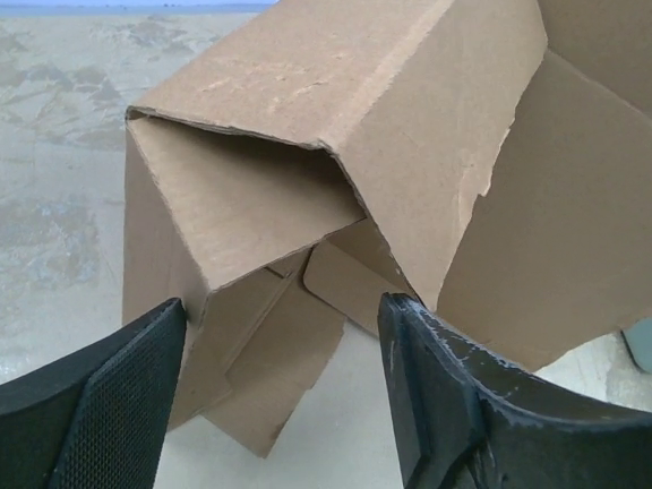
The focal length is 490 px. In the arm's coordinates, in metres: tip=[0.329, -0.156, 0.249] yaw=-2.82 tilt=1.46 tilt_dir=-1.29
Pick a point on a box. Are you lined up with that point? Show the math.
Box: at (323, 195)
Where the gripper would land if lowered vertically: (198, 443)
Offset right in the picture ≈ 0.001 m
Offset up in the picture ≈ 0.018 m
Picture right, in the arm's axes = (cos(yaw), sin(yaw)) = (cos(-2.82), sin(-2.82)) = (-0.949, -0.316)
Picture up, in the arm's axes = (-sin(yaw), cos(yaw)) = (0.316, -0.949)
Move = offset right × picture right + offset up × picture up = 0.001 × (-0.949, -0.316) + 0.018 × (0.316, -0.949) = (0.005, -0.017) m
New position = tip + move = (0.329, -0.156) + (0.005, -0.017) = (0.334, -0.173) m
Distance to move = √(0.005² + (-0.017)²) = 0.018 m
Lined up (within 0.02 m)? 0.018 < 0.02, so yes
